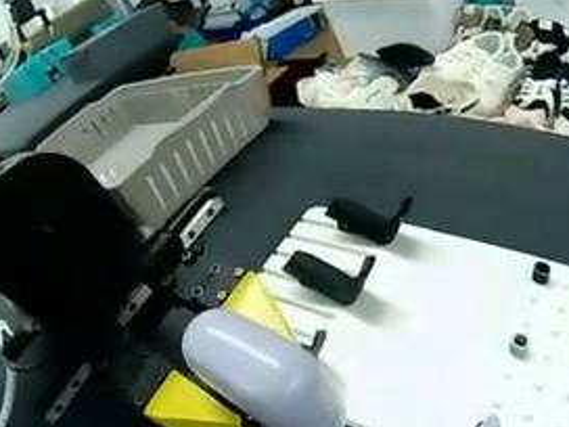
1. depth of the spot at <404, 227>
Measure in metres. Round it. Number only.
0.33
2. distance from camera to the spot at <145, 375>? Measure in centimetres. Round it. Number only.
15
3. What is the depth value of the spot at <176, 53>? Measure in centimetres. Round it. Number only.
165
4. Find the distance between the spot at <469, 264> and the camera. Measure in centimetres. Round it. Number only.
29
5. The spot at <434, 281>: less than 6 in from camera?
No.
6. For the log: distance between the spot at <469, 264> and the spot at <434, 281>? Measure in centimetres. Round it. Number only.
3
